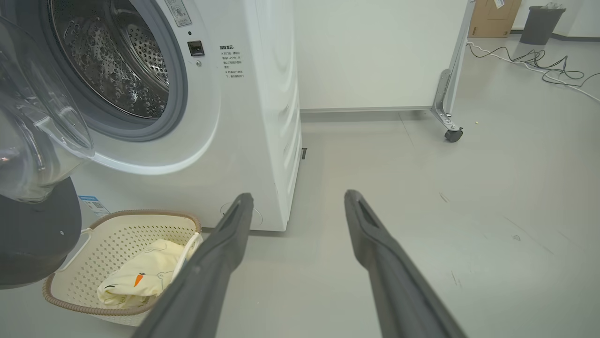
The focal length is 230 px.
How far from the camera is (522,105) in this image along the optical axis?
104.5 cm

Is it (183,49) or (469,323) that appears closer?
(183,49)

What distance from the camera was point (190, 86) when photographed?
388mm

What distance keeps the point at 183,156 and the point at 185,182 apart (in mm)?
64

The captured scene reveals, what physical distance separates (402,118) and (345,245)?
724mm

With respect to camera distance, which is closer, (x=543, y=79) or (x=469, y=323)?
(x=469, y=323)

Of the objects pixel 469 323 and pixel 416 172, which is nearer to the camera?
pixel 469 323

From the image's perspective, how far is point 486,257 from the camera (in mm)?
523

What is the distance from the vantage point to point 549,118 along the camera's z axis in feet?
3.13

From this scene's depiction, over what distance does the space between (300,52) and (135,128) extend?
2.050 ft

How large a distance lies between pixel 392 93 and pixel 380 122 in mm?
134

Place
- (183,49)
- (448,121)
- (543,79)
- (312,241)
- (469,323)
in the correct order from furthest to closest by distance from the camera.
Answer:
(543,79)
(448,121)
(312,241)
(469,323)
(183,49)

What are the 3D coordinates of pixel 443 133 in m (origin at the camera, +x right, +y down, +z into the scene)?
(0.576, -0.148, 0.931)

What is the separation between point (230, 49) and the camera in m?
0.33

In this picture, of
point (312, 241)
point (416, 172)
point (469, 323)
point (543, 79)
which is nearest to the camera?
point (469, 323)

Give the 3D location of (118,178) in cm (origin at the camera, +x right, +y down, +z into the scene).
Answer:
(-41.8, 2.0, 53.4)

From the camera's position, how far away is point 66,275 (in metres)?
0.45

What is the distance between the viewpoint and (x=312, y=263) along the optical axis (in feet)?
1.79

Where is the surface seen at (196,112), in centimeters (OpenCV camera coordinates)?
(-18.5, -10.2, 41.9)

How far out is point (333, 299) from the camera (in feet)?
1.57

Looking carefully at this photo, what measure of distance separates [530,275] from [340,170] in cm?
53.0

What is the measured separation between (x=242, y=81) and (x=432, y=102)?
35.12 inches

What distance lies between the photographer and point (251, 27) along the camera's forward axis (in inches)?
12.57
